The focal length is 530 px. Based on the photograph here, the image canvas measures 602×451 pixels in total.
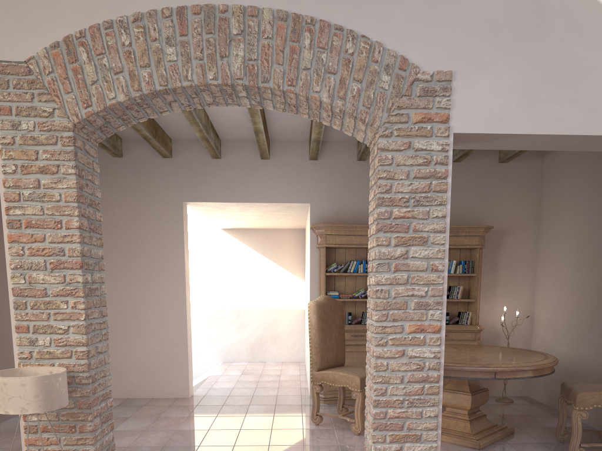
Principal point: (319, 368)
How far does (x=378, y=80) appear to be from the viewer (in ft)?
10.2

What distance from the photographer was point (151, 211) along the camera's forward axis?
5950 mm

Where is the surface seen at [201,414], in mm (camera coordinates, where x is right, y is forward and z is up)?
(-1212, 5516, -482)

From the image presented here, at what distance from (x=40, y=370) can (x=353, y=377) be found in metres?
2.47

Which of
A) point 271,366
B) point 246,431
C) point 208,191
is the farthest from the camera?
point 271,366

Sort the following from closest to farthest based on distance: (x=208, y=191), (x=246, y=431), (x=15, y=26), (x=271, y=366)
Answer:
(x=15, y=26) < (x=246, y=431) < (x=208, y=191) < (x=271, y=366)

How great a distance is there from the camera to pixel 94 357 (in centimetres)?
341

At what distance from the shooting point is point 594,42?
313cm

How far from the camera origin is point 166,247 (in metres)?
6.02

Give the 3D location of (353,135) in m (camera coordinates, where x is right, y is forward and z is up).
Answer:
(0.23, 3.49, 1.53)

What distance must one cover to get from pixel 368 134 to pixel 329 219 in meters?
2.77

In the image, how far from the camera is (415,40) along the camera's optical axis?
3.09 m

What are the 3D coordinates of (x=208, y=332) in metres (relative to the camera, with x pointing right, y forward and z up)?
(-1.89, 9.10, 0.60)

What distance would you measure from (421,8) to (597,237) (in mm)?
2911

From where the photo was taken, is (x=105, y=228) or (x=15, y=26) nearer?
(x=15, y=26)

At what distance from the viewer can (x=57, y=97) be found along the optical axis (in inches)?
120

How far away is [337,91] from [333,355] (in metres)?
2.52

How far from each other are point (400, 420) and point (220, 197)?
12.3 feet

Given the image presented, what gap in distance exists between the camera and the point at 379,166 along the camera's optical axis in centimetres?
318

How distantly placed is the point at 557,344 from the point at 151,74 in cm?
467

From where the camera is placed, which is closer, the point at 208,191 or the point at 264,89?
the point at 264,89

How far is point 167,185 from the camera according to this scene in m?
5.92
